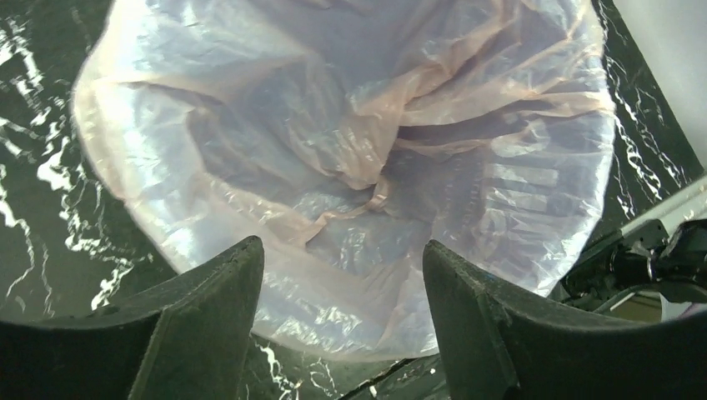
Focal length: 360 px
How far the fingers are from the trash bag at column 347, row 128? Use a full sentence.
Distance from the claw tips to the trash bag is estimated at 7.9 inches.
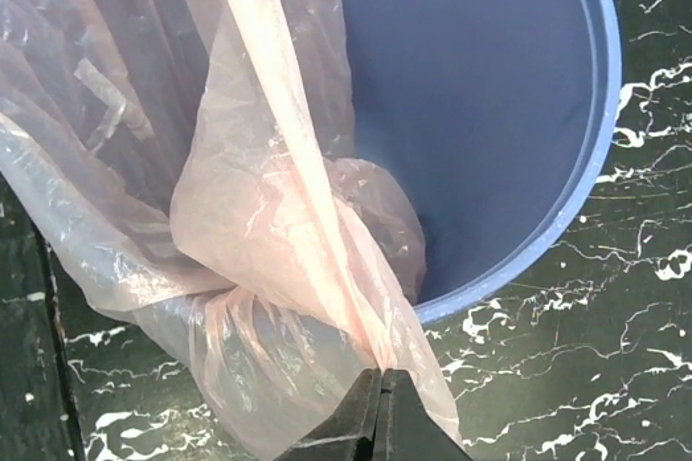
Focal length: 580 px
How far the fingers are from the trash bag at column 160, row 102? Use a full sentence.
Distance from the claw tips to the trash bag is estimated at 8.6 inches.
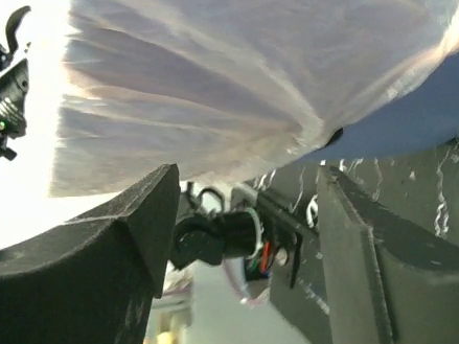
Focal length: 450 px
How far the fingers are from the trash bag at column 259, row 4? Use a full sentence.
Distance from the claw tips to the trash bag is estimated at 2.3 inches.
